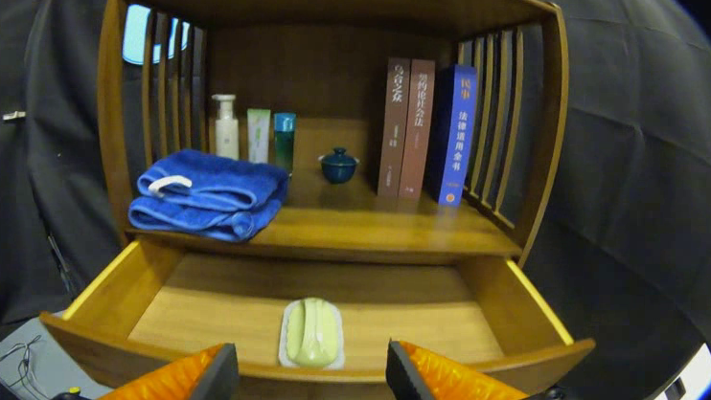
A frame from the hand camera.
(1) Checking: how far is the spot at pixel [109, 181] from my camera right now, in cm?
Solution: Somewhere near 29 cm.
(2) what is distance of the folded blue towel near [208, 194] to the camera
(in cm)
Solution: I'd estimate 35 cm.
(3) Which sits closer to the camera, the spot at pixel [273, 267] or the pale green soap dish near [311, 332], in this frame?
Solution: The pale green soap dish near [311, 332], I think.
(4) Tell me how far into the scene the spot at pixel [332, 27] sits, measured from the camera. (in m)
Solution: Roughly 0.56 m.
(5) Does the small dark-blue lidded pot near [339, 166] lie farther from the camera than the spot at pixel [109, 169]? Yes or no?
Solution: yes
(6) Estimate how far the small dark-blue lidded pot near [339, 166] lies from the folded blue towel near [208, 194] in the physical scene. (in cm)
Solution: I get 26 cm.
